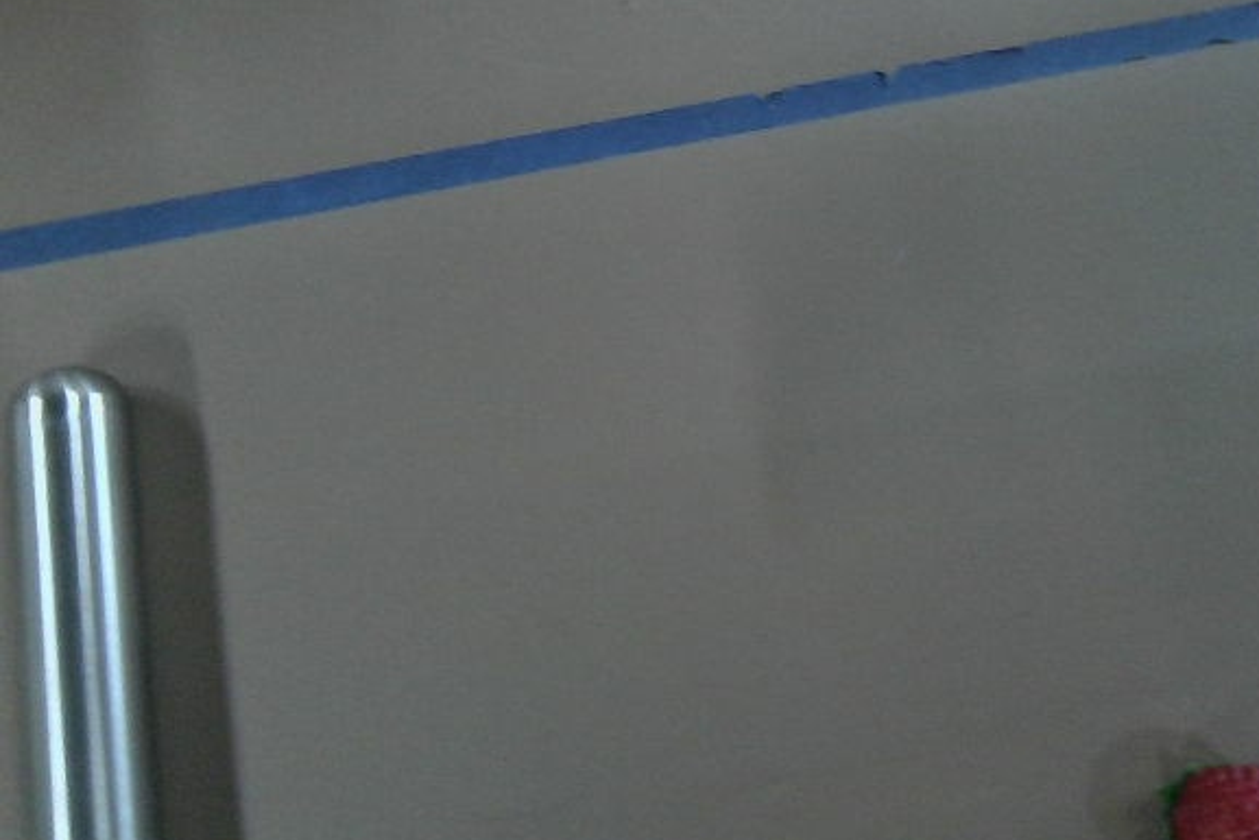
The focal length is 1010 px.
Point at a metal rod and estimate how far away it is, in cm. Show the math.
Position in the image: (94, 790)
Endpoints: (24, 624), (137, 619)
Apparent span = sqrt((137 - 24)^2 + (624 - 619)^2) = 113 px
Physical span ≈ 2.4 cm
Depth = focal length * physical span / apparent span = 1010 * 2.4 / 113 = 21.5 cm
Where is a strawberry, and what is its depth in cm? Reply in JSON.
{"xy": [1238, 819], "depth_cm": 21.6}
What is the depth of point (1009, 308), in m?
0.251
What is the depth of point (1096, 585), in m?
0.245
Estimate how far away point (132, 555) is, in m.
0.220
